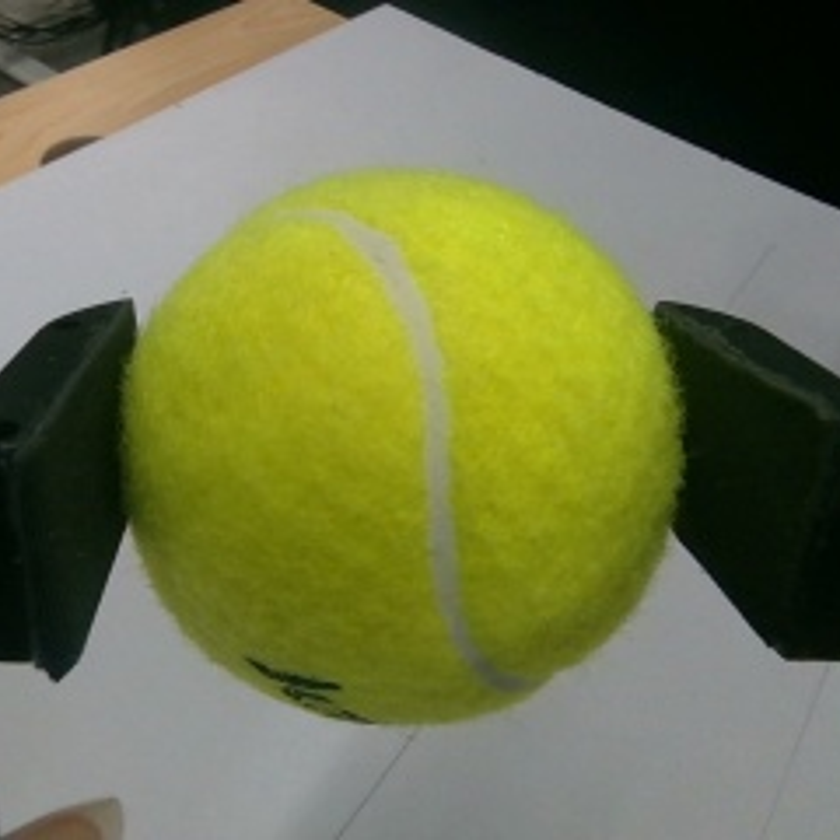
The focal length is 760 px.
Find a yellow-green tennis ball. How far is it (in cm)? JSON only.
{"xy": [400, 397], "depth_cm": 7.5}
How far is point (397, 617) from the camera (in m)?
0.080
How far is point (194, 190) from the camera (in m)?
0.373
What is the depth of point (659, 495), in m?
0.088
